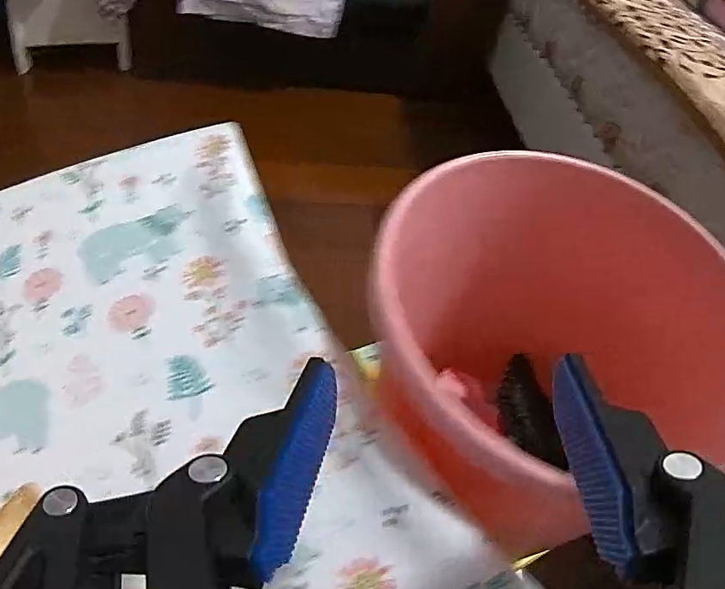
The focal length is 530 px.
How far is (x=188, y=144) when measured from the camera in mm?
312

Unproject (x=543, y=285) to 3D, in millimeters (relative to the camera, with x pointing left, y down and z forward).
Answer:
(-128, -5, 361)

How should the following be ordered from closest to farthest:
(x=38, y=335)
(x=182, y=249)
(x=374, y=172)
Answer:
1. (x=38, y=335)
2. (x=182, y=249)
3. (x=374, y=172)

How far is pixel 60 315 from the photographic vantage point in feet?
0.775

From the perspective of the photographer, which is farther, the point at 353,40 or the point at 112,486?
the point at 353,40

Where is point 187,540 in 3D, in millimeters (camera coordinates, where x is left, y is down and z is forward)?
(26, 35, 67)

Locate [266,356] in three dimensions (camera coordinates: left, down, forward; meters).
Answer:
(0.044, 0.029, 0.237)

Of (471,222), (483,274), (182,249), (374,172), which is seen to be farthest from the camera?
(374,172)

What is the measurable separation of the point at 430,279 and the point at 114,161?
0.209 m

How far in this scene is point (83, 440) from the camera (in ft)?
0.662

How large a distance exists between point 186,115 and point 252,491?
1235mm

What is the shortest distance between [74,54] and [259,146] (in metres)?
0.771

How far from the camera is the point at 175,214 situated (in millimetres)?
285

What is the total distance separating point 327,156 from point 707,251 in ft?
3.033

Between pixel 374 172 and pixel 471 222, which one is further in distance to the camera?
pixel 374 172

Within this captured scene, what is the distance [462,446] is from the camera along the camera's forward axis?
18.9cm

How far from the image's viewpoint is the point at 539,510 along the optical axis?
19.0cm

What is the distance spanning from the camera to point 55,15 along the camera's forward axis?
1.105 m

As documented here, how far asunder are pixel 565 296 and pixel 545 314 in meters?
0.023

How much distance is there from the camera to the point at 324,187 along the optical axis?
3.446 feet

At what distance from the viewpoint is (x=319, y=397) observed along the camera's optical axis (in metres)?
0.111

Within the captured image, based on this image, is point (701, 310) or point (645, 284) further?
point (645, 284)

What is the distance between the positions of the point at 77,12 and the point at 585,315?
1.403 metres
